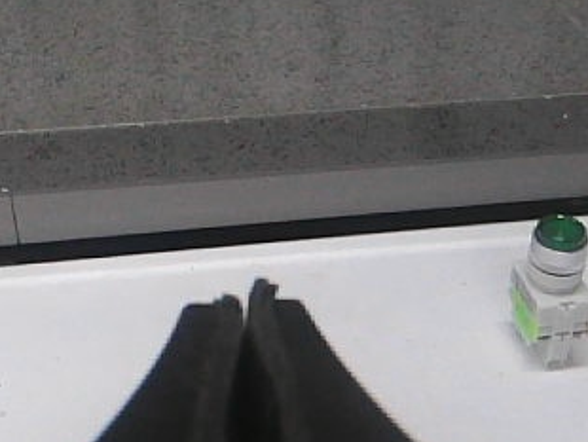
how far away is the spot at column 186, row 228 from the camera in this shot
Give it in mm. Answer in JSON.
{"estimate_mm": 580}

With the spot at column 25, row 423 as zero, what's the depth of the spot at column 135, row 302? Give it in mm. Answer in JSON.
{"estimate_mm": 71}

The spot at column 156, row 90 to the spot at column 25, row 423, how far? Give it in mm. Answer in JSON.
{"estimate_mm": 200}

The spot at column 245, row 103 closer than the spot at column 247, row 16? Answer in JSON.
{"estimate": true}

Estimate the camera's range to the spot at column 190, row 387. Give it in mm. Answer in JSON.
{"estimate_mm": 97}

